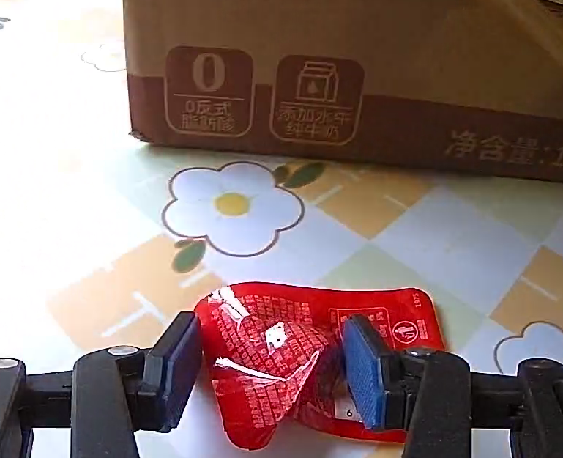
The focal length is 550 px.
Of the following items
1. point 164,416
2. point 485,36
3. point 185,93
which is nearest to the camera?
point 164,416

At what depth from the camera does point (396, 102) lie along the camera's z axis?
0.219 meters

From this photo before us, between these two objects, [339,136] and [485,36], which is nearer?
[485,36]

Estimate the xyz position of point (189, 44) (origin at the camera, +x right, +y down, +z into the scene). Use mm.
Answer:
(-36, -73, 202)

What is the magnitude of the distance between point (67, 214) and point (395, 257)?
0.428 ft

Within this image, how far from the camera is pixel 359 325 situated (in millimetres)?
129

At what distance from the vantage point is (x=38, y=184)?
0.216 m

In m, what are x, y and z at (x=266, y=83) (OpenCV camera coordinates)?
(-0.006, -0.059, 0.214)

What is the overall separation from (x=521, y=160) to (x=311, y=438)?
168 millimetres

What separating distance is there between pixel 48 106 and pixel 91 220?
9.3 cm

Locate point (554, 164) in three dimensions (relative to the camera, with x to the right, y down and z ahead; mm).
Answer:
(133, -30, 238)

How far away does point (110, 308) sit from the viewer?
17.6 centimetres

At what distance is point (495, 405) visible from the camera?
0.093 m

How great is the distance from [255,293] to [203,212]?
6.9cm

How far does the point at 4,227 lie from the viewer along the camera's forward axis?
0.642ft

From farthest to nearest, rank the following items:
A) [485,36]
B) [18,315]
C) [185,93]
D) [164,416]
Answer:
[185,93]
[485,36]
[18,315]
[164,416]

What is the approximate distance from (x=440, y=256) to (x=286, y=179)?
0.073 m

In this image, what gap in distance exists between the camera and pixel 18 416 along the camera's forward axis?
8.3 cm

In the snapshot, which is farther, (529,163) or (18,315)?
(529,163)

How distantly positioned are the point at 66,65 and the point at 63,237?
142 millimetres

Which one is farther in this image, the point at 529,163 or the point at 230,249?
the point at 529,163

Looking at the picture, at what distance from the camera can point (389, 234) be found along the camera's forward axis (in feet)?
0.702

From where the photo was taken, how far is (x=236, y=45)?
203 mm
